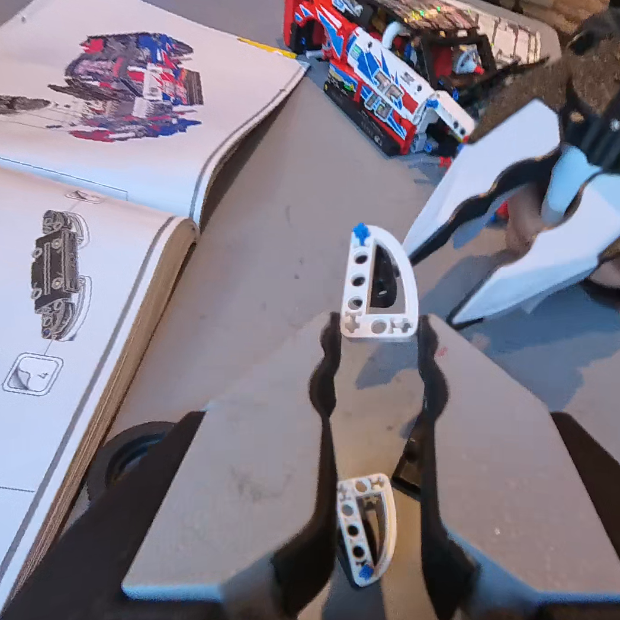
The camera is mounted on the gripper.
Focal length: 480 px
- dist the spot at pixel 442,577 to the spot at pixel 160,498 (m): 0.046
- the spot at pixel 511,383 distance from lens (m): 0.095
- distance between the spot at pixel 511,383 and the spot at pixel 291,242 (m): 0.214
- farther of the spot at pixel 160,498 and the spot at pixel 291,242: spot at pixel 291,242
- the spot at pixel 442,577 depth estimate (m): 0.067
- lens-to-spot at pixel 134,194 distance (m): 0.275
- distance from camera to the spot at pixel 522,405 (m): 0.088
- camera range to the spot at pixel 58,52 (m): 0.384
